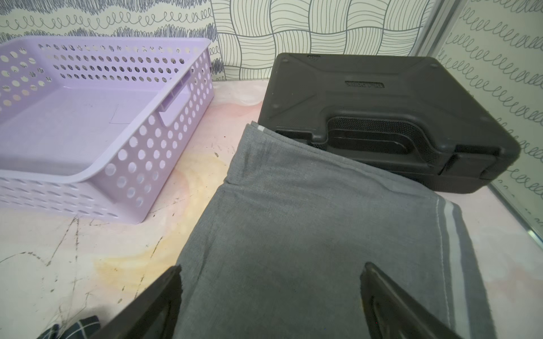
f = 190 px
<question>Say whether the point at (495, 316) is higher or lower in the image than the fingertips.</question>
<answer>In the image, the point at (495, 316) appears lower than the fingertips.</answer>
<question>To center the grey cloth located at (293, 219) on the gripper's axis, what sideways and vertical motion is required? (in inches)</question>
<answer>The gripper should go 0.9 inches to the right and 1.6 inches down.</answer>
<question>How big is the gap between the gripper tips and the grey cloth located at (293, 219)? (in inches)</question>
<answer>My estimate: 3.9 inches.</answer>
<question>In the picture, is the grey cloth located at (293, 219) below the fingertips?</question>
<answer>No.</answer>
